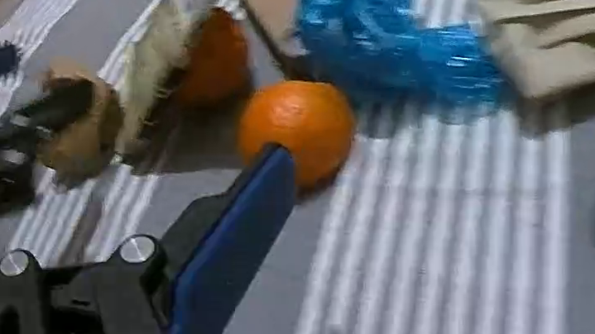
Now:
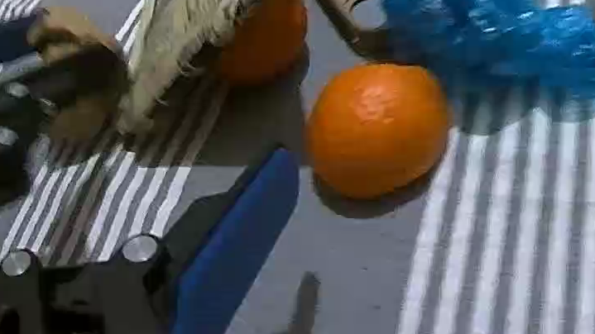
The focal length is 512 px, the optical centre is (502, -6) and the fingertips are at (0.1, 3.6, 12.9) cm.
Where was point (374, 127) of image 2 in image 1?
[285, 133]
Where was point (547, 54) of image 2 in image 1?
[425, 67]
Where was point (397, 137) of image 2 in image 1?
[304, 141]
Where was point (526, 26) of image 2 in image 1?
[405, 43]
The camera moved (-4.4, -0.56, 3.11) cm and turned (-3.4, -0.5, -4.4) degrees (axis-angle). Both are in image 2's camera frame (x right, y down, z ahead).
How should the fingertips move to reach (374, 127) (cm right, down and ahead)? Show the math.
In image 1: (285, 133)
Lens distortion: too large to triangulate
Estimated depth ≈ 14.1 cm
Right of the camera ≈ -3.7 cm
Down from the camera ≈ 3.8 cm
From the fingertips = (right, down, depth) - fingertips = (-3.7, 3.8, 14.1) - (0.1, 3.6, 12.9) = (-3.8, 0.2, 1.2) cm
Is that point where the fingertips would close? maybe
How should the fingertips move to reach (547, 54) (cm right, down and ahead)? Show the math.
In image 1: (425, 67)
Lens distortion: small
Without the rotation = (425, 67) rotated by (3.4, 0.5, 4.4) degrees = (426, 30)
Shift in x = 426 - 547 = -121 px
Pixels from centre = 426 - 502 = -76 px
Depth = (focal length × move right - pixels from centre × move ahead) / shift = (512 × (-4.4) - (-76) × 3.11) / (-121) = (-2252.8 - (-236.36)) / (-121) = -2016.44 / (-121) = 16.7 cm
Right of the camera = (x - centre x) × depth / focal length = (547 - 502) × 16.7 / 512 = 1.5 cm
Down from the camera = (y - centre y) × depth / focal length = (54 - (-6)) × 16.7 / 512 = 2.0 cm
From the fingertips = (right, down, depth) - fingertips = (1.5, 2.0, 16.7) - (0.1, 3.6, 12.9) = (1.4, -1.6, 3.8) cm
Is that point where the fingertips would close? no
